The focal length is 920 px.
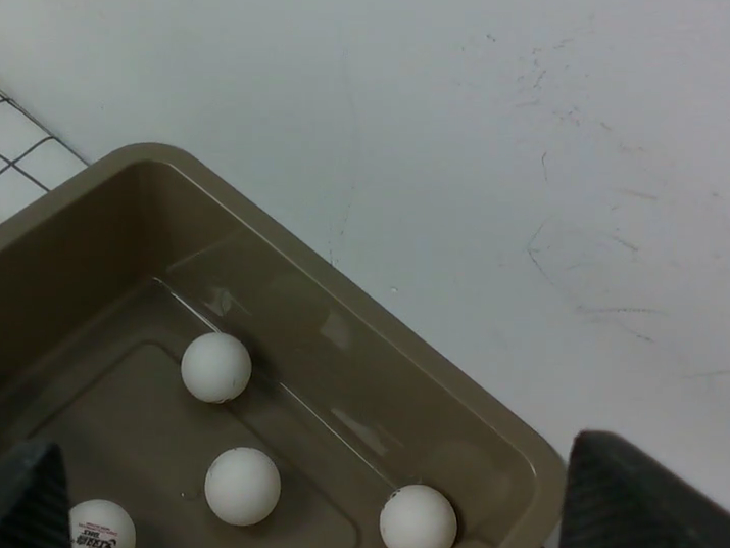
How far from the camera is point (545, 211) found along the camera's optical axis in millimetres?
373

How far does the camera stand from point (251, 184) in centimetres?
50.7

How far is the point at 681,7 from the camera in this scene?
11.16 inches

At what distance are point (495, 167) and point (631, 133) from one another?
2.56 inches

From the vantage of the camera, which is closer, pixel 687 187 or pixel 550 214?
pixel 687 187

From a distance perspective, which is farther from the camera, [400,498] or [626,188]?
[400,498]

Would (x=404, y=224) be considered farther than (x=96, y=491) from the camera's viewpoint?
No

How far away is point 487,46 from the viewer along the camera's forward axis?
34.1 cm

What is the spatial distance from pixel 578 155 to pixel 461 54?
2.25 inches

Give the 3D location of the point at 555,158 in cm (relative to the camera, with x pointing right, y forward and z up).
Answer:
(7.1, 35.2, 4.3)

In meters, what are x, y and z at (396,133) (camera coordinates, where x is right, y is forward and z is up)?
(0.014, 0.403, 0.061)

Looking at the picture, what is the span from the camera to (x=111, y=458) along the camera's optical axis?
0.512 m

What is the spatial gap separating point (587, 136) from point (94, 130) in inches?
14.42

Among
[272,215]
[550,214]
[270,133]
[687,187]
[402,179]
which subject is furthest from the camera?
[272,215]

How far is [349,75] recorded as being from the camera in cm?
40.0

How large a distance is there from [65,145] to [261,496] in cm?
29.8

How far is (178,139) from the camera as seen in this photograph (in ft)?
1.736

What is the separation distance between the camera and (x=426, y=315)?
0.472 meters

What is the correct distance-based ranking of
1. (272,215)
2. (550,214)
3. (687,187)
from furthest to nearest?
(272,215) → (550,214) → (687,187)

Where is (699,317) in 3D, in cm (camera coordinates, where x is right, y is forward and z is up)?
(12.2, 35.4, -1.6)

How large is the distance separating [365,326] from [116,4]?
0.216 metres

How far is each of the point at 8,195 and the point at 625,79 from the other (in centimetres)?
43.3

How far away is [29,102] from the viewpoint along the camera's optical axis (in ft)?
2.086
